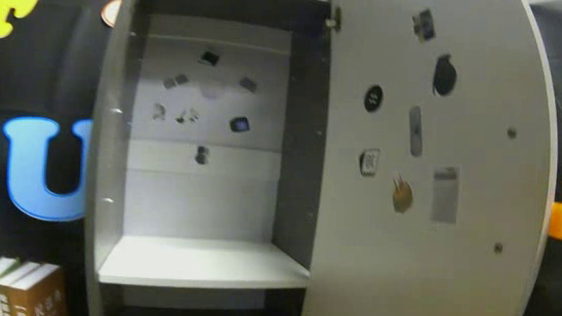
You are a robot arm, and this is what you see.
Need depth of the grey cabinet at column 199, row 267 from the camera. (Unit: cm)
49.7
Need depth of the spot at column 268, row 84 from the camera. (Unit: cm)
81.6
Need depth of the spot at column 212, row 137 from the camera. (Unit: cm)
75.8
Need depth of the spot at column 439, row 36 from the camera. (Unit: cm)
31.2
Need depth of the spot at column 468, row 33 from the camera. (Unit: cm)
27.2
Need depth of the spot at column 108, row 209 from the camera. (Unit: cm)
48.6
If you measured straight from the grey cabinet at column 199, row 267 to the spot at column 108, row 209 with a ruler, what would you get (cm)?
19.1
